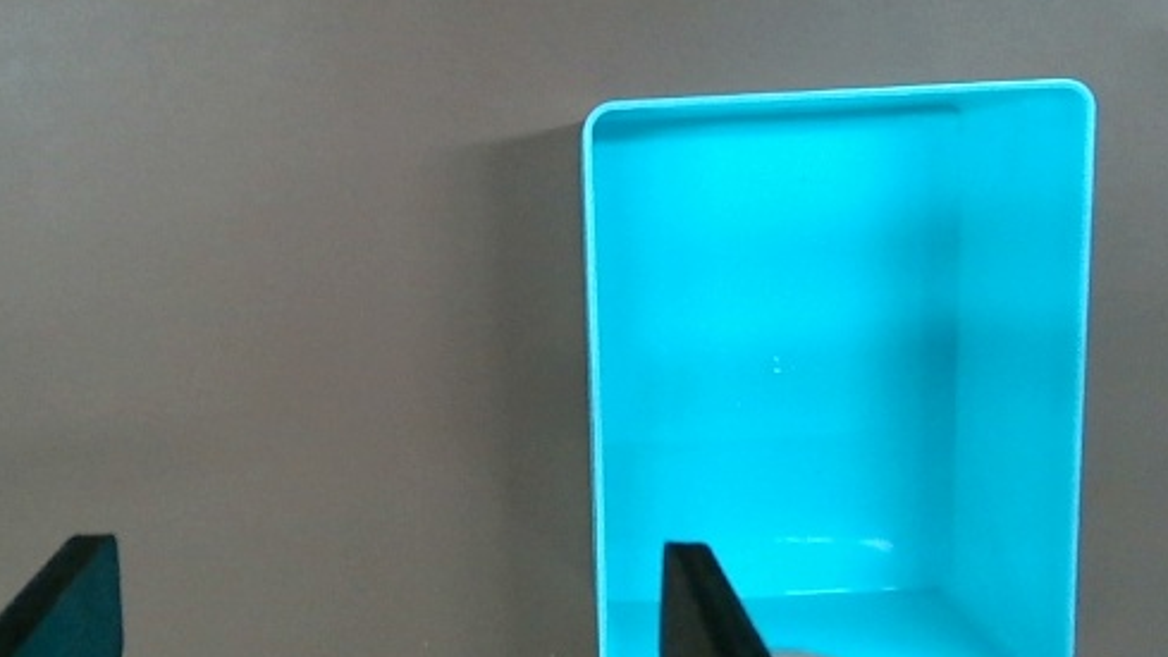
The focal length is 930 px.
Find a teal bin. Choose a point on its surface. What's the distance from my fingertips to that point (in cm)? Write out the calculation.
Where the fingertips would meet: at (398, 562), depth ≈ 16.4 cm
Teal bin: at (839, 280), depth ≈ 54.2 cm
Forward = object depth - fingertip depth = 54.2 - 16.4 = 37.8 cm
Right of the fingertips ≈ 23.4 cm
Down from the fingertips ≈ -2.8 cm
Distance = √(forward² + right² + down²) = √(37.8² + 23.4² + (-2.8)²) = 44.5 cm
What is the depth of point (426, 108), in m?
0.54
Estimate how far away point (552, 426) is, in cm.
55.6
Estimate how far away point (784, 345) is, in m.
0.55
